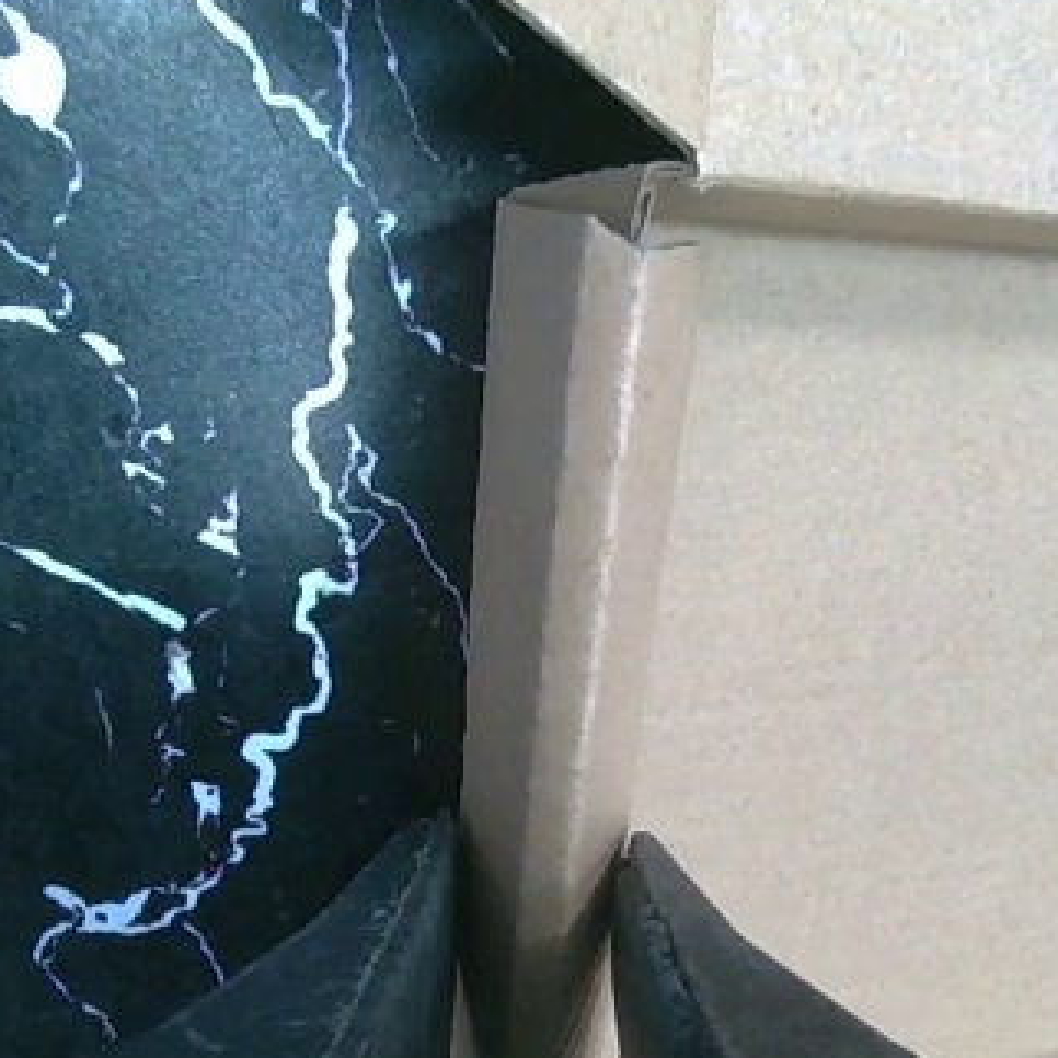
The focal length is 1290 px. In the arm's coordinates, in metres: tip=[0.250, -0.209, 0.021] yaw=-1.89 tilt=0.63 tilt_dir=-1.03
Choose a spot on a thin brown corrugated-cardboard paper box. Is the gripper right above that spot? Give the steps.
Thin brown corrugated-cardboard paper box: at (1046, 530)
Going straight down, the gripper lands at: (515, 843)
Offset right in the image ≈ 0.071 m
Offset up in the image ≈ 0.031 m
Image right, in the arm's axes = (cos(yaw), sin(yaw)) = (cos(-1.89), sin(-1.89)) = (-0.314, -0.949)
Image up, in the arm's axes = (-sin(yaw), cos(yaw)) = (0.949, -0.314)
Move = offset right × image right + offset up × image up = 0.071 × (-0.314, -0.949) + 0.031 × (0.949, -0.314) = (0.007, -0.077) m
Goal = tip + move = (0.250, -0.209) + (0.007, -0.077) = (0.257, -0.286) m
Distance to move = √(0.007² + (-0.077)²) = 0.077 m
Lined up (within 0.02 m)? 0.077 ≥ 0.02, so no
